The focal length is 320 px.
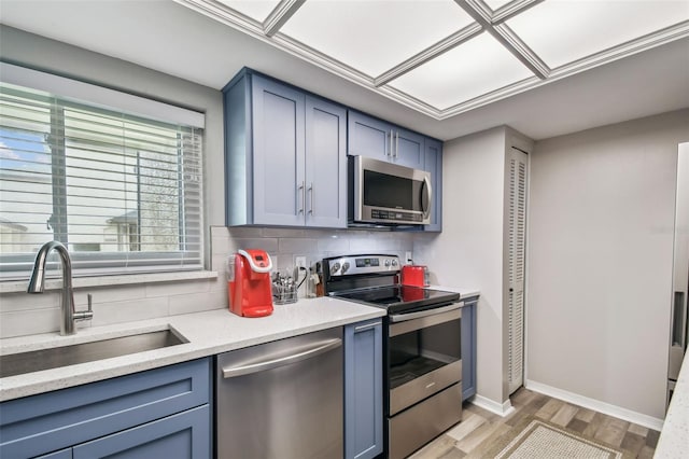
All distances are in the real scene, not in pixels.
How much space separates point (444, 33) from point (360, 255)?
154 cm

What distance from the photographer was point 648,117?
7.32 feet

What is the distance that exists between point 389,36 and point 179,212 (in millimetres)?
1428

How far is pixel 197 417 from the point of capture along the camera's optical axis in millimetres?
1195

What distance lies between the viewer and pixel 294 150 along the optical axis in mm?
1834

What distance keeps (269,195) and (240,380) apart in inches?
36.2

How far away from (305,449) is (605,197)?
269cm

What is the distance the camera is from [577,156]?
100 inches

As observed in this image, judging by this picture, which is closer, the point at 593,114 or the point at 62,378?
the point at 62,378

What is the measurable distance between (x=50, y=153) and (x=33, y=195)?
0.20 metres

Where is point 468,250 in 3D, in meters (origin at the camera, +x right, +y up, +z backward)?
(1.02, -0.17, -2.61)

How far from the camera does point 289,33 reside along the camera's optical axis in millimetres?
1420

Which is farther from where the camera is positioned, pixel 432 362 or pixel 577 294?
pixel 577 294

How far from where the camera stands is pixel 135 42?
1422mm

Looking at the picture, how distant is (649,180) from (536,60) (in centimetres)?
145

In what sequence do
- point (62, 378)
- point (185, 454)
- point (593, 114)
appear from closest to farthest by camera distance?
point (62, 378) → point (185, 454) → point (593, 114)

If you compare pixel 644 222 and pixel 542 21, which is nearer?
pixel 542 21

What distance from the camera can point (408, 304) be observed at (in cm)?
193

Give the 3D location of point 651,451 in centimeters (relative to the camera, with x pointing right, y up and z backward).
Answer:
(189, -137, -195)

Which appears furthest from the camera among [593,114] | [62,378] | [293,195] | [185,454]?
[593,114]

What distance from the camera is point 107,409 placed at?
1029 mm

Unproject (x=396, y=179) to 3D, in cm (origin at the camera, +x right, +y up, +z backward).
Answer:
(38, 37, -231)

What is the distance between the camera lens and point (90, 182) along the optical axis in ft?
5.04
